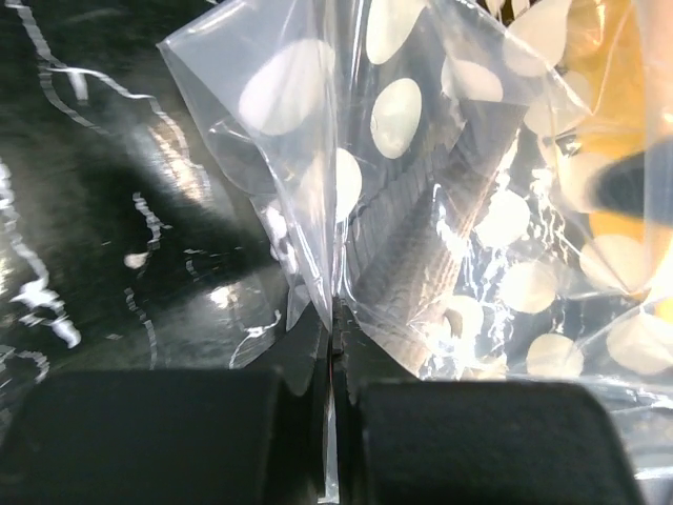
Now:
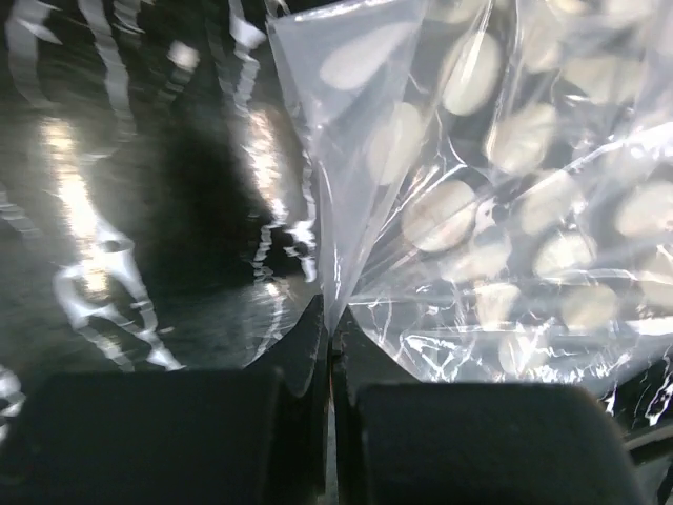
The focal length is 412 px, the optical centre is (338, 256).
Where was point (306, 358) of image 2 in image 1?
on the gripper
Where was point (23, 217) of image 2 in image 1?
out of view
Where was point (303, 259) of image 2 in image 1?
[53, 323]
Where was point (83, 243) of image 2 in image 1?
out of view
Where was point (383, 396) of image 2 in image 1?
on the gripper
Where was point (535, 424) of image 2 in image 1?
on the gripper
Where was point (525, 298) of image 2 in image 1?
[358, 291]
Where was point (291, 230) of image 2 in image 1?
[20, 296]
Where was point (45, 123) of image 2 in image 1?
out of view
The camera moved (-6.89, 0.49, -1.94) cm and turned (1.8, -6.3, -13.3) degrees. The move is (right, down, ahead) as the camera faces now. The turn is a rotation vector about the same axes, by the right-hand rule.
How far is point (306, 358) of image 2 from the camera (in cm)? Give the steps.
Same point in image 1: it moves with the camera, so can't triangulate
Depth by eye ≈ 8.9 cm
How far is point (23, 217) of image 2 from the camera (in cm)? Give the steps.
Same point in image 1: out of view, so can't triangulate
Depth by eye ≈ 12.6 cm
